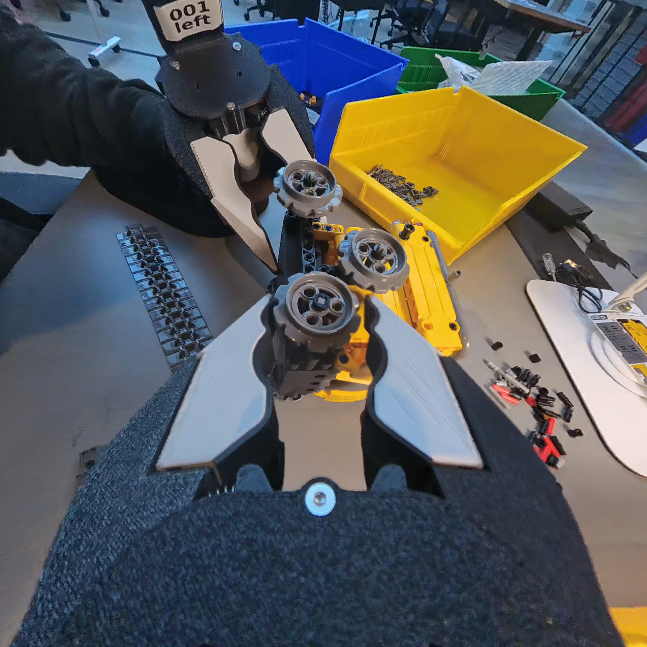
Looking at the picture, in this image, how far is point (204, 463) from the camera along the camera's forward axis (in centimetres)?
6.2

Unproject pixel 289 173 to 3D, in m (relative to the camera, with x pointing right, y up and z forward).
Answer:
(-0.019, 0.084, 0.151)

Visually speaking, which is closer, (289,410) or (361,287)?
(361,287)

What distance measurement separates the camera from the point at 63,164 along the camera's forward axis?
295 millimetres

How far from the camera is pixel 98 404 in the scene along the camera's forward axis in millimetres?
193

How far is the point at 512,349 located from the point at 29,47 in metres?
0.54

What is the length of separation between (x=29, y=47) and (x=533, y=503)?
0.45 meters

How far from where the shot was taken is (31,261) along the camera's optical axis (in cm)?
24.5

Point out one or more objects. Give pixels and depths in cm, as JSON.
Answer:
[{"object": "blue bin", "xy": [332, 70], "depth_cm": 52.0}, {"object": "green bin", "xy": [437, 66], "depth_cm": 57.2}, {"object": "open yellow plastic bin", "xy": [402, 115], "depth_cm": 38.4}]

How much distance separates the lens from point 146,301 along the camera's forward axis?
0.24 metres

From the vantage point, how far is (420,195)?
40.5 centimetres

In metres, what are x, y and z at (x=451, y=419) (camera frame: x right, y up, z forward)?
(0.034, -0.025, 0.072)

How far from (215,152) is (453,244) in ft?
0.78

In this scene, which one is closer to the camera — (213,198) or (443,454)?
(443,454)

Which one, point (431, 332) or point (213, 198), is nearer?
point (431, 332)

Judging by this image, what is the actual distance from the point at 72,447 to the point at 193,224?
22.0cm

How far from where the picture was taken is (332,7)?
246.5 cm

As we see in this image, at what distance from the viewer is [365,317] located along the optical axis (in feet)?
0.44
